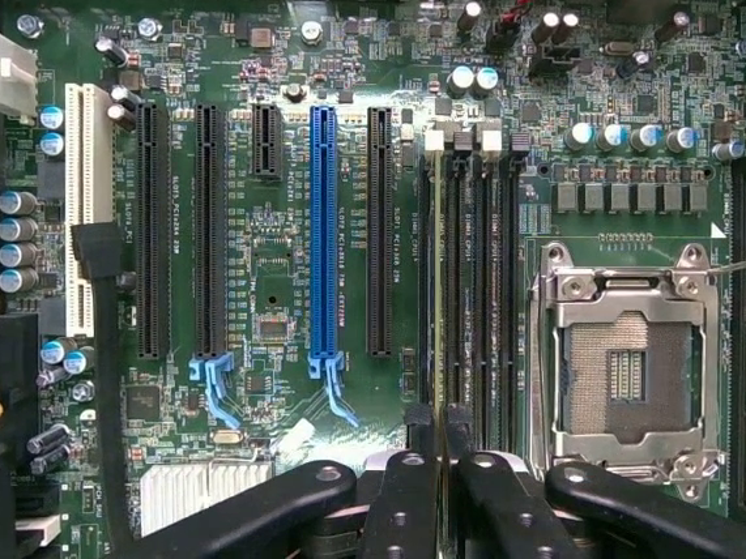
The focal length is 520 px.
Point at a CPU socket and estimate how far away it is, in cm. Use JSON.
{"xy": [623, 337], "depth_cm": 19.6}
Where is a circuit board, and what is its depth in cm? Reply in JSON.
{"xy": [379, 56], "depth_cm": 19.2}
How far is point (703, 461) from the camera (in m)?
0.199
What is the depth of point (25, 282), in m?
0.178
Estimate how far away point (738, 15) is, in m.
0.203
